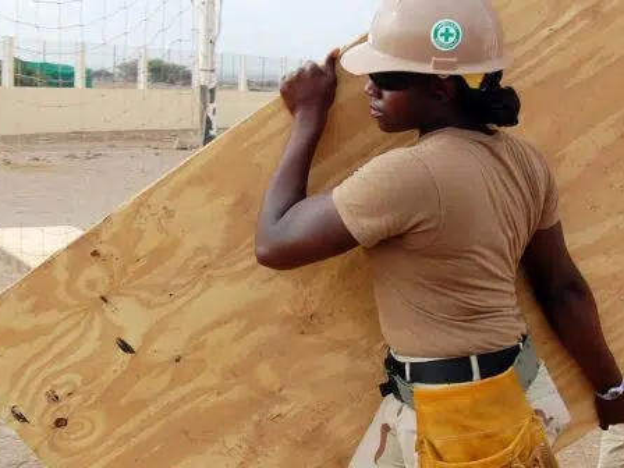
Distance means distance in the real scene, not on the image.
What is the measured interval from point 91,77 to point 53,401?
26012mm

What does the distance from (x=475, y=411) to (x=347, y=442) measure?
0.57 m

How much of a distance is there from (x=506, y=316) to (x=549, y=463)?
1.03 ft

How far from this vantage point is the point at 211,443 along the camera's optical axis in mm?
2486

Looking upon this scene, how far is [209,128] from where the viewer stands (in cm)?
1034

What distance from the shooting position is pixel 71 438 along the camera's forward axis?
7.87 ft

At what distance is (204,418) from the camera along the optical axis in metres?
2.47

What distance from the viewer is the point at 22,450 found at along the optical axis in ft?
15.8

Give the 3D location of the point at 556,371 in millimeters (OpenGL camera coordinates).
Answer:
(596, -335, -2639)

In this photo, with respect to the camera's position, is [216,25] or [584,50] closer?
[584,50]

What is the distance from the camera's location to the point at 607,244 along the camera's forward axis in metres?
2.66

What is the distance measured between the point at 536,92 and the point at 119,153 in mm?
21564

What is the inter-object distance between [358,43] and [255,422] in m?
0.91

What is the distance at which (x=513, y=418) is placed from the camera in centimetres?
210

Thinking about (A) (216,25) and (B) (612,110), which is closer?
(B) (612,110)

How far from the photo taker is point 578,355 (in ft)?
8.35

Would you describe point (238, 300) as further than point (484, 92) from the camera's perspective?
Yes

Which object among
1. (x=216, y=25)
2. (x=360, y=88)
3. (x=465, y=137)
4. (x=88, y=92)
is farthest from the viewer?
(x=88, y=92)

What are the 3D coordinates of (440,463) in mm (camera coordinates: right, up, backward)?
(244, -435, -2039)

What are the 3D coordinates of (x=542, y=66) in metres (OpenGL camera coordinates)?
(0.54, 0.39, -2.53)

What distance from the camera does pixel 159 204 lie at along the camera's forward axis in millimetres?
2345

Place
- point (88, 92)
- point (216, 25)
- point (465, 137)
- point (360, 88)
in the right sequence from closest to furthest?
point (465, 137)
point (360, 88)
point (216, 25)
point (88, 92)

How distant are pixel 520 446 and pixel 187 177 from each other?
35.5 inches
